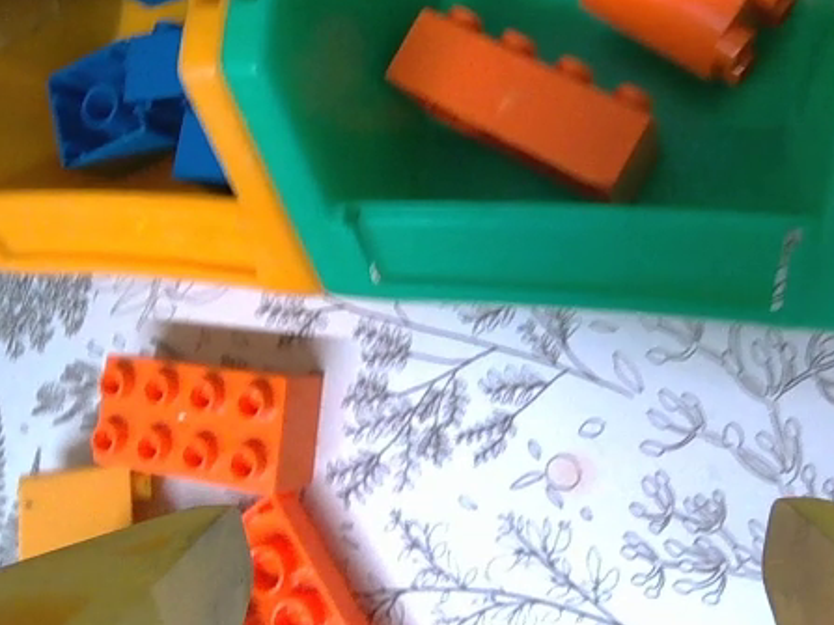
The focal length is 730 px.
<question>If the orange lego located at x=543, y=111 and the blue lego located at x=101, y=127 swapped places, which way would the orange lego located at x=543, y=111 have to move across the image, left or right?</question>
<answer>left</answer>
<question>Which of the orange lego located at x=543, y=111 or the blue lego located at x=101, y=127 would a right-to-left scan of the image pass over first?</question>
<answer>the orange lego</answer>
